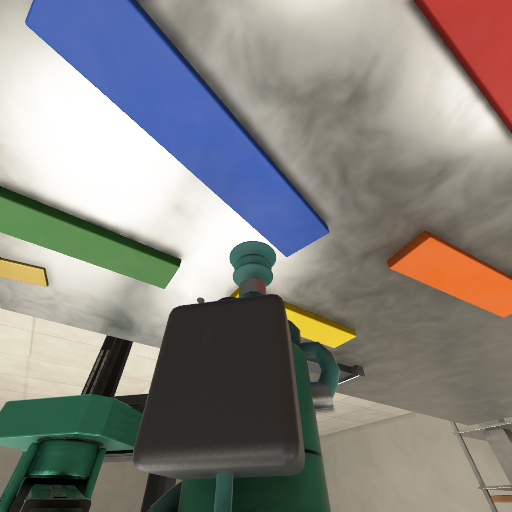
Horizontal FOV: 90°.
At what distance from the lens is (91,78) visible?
7.09 inches

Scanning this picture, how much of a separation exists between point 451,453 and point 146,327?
15.671 feet

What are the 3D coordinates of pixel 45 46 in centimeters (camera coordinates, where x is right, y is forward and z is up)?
(-14.8, 17.8, 14.7)

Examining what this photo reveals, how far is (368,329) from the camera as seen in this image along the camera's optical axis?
18.13 inches

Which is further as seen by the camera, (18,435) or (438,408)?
(438,408)

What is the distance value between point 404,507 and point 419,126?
533.5 cm

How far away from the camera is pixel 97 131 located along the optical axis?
8.59 inches

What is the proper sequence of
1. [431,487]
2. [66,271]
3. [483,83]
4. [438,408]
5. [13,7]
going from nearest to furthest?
[13,7] < [483,83] < [66,271] < [438,408] < [431,487]

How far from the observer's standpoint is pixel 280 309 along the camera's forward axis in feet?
0.207

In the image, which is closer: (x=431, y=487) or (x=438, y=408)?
(x=438, y=408)

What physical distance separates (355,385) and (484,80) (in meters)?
0.675

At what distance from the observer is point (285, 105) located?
8.11 inches

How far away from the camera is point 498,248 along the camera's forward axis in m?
0.321

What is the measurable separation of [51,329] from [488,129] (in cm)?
275.2

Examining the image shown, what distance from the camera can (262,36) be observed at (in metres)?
0.176

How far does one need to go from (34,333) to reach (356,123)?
9.315ft

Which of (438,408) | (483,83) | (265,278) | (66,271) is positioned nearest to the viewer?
(265,278)

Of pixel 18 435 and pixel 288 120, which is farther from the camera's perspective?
pixel 18 435

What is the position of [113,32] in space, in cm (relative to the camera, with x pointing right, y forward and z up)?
(-9.1, 16.3, 14.3)

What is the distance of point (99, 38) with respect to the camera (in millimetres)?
165

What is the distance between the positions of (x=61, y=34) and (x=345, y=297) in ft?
1.325

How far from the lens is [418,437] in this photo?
148.30 inches

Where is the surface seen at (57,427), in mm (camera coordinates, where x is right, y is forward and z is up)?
(-500, 641, -432)
